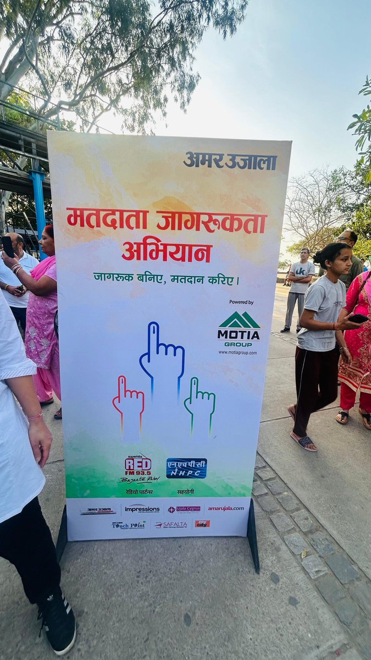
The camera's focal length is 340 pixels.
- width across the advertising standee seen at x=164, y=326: 0.89 meters
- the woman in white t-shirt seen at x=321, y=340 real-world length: 1.47 meters
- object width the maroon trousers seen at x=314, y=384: 0.31 meters
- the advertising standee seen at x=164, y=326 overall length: 1.69 meters
